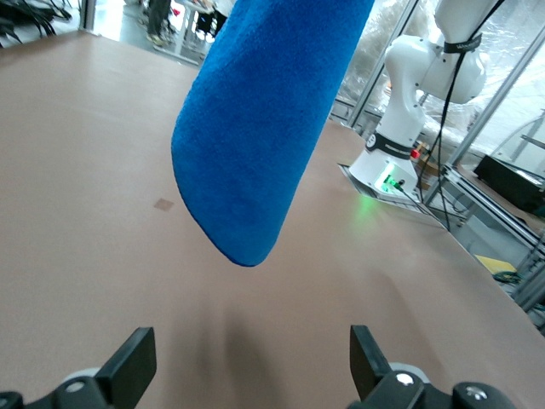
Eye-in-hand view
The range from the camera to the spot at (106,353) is 29.6 cm.
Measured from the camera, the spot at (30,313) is 30.1 cm away.
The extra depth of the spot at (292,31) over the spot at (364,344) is 5.7 cm.
